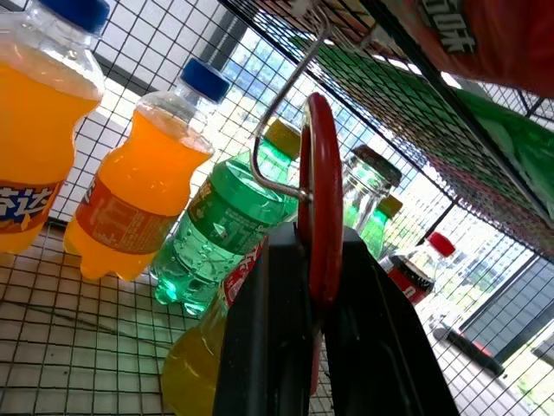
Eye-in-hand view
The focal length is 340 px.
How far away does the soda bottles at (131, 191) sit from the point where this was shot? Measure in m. 0.222 m or so.
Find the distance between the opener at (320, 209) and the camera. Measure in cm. It's about 6.2 cm away.
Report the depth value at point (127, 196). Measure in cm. It's 22.4 cm away.
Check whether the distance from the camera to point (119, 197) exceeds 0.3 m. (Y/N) N.
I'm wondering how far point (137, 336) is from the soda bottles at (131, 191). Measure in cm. Around 9.8 cm.
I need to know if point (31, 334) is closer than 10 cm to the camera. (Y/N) N.
